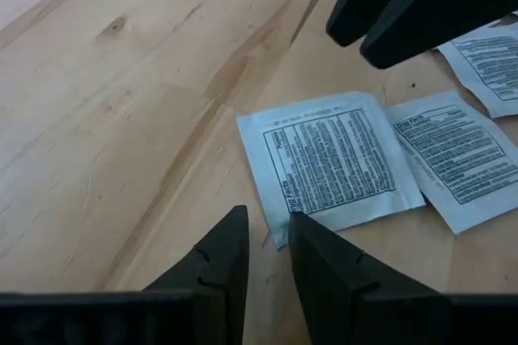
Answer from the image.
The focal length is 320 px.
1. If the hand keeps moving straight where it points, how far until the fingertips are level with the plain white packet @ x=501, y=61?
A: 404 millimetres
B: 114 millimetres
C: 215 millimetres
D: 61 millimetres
D
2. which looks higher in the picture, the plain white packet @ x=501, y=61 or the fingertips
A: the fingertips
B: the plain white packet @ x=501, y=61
B
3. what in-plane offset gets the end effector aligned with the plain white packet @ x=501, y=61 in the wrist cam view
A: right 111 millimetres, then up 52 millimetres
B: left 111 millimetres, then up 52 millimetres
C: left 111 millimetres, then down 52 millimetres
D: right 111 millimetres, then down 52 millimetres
A
